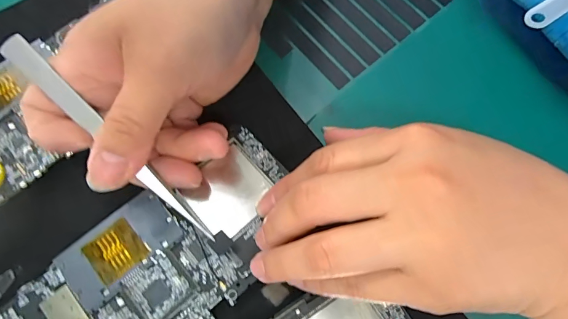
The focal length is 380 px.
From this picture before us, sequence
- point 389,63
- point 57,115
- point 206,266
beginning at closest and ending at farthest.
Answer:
1. point 57,115
2. point 206,266
3. point 389,63

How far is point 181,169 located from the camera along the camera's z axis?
0.18 m

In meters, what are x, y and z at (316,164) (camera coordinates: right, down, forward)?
(0.014, 0.002, 0.168)

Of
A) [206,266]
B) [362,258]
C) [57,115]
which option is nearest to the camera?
[362,258]

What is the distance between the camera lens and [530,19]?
18.2 cm

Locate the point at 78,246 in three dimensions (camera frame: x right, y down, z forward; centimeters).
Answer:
(-10.2, 4.3, 18.5)

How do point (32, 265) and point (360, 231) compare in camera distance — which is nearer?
point (360, 231)

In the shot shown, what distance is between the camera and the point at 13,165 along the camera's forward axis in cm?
20.1

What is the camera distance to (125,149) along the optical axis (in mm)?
160

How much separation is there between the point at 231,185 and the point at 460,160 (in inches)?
4.57

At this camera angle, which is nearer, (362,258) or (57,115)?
(362,258)

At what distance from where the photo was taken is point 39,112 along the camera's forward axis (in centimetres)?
16.6

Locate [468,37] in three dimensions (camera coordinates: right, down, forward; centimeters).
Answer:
(11.1, -7.4, 23.2)

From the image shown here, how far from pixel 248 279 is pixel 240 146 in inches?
2.82

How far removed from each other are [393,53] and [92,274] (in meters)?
0.21

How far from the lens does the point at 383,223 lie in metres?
0.14

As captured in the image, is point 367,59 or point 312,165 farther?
point 367,59

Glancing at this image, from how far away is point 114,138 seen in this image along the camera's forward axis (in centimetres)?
15.7

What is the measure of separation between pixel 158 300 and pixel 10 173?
0.11 m

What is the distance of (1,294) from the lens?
0.606ft

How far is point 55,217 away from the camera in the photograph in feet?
0.66

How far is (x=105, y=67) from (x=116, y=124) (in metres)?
0.03

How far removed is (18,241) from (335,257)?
165 mm
